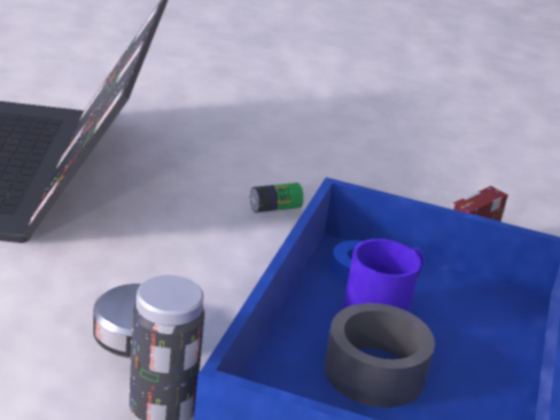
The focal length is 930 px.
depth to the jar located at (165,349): 780 millimeters
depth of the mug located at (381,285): 941 millimeters
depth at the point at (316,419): 765 millimeters
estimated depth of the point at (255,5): 1899 millimeters
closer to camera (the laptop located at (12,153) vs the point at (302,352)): the point at (302,352)
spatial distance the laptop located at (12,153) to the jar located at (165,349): 532 millimeters
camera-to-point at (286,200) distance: 1169 millimeters
